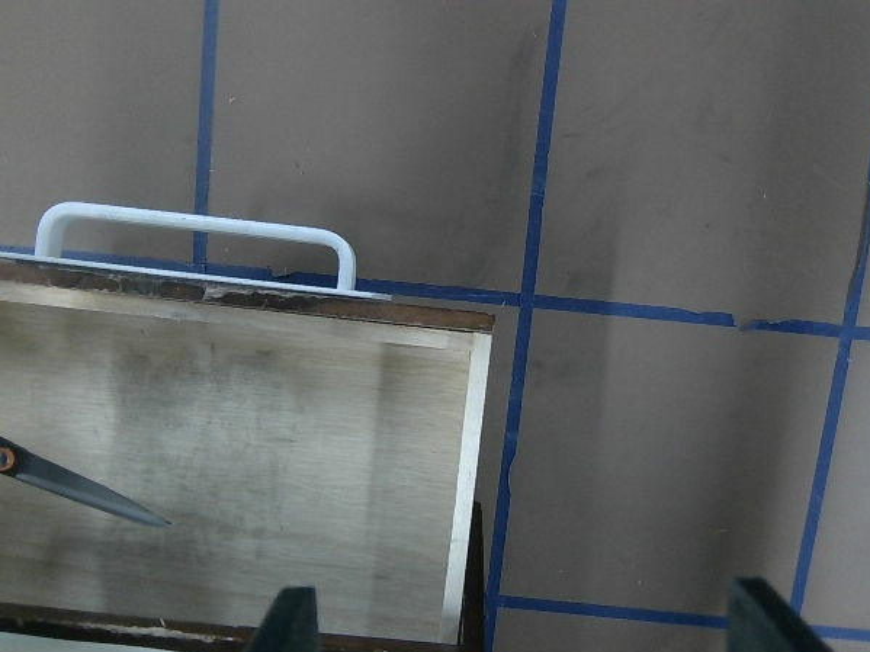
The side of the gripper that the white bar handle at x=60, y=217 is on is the left.
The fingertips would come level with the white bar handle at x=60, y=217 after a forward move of 20.2 centimeters.
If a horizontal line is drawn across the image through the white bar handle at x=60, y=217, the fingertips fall below it.
